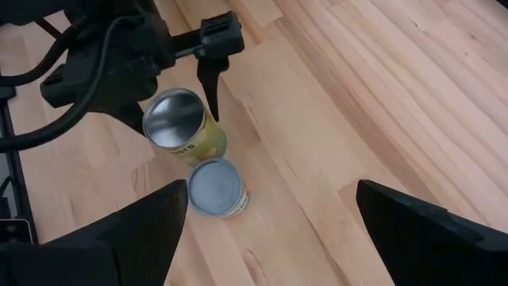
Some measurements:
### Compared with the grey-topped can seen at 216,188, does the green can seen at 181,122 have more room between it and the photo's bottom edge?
yes

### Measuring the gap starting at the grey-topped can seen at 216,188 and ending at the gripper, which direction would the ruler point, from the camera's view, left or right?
right

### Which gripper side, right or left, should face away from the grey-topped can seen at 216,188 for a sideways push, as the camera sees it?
right

